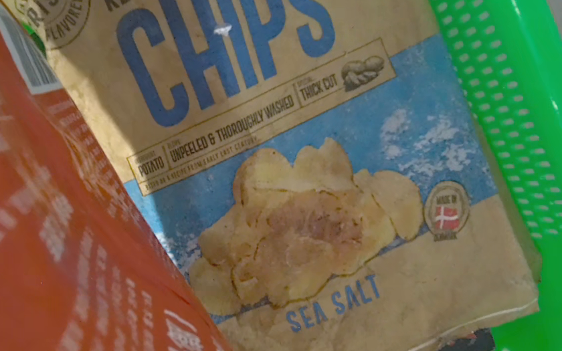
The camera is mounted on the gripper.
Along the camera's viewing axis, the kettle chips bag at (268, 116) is 24.2 cm out.
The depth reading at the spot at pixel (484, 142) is 28.6 cm.
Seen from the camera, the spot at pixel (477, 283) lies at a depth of 26.7 cm.
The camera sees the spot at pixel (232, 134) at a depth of 23.8 cm.
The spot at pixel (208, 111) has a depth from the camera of 23.4 cm.
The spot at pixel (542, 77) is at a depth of 25.2 cm.
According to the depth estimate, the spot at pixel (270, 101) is 24.2 cm from the camera.
